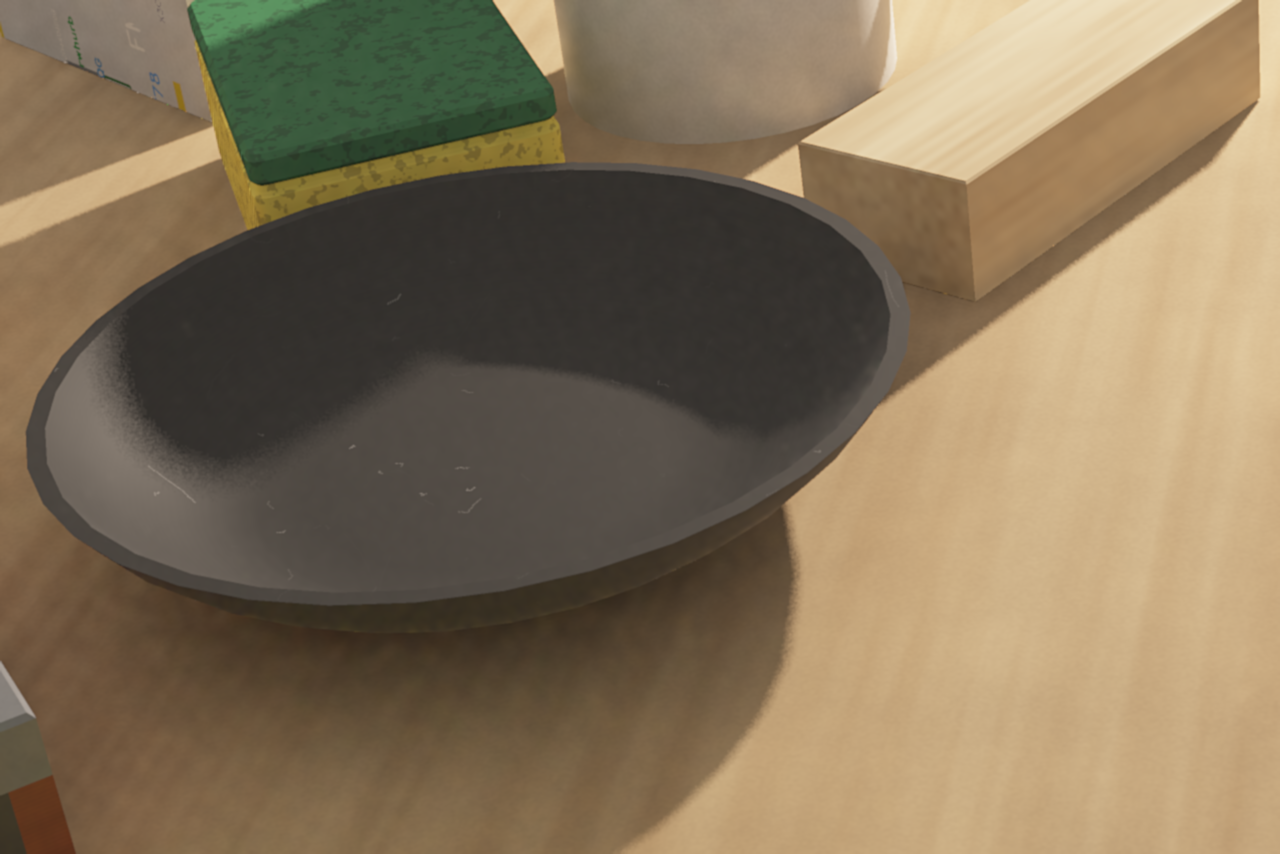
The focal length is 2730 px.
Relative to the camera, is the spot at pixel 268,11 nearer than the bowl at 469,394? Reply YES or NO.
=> NO.
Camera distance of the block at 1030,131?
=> Approximately 46.7 cm.
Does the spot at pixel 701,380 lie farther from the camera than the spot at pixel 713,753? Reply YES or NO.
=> YES.
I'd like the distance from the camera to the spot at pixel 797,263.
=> Approximately 44.5 cm.
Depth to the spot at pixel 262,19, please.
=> Approximately 53.0 cm.
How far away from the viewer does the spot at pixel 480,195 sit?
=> Approximately 47.5 cm.
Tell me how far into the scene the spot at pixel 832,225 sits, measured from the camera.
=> Approximately 44.1 cm.
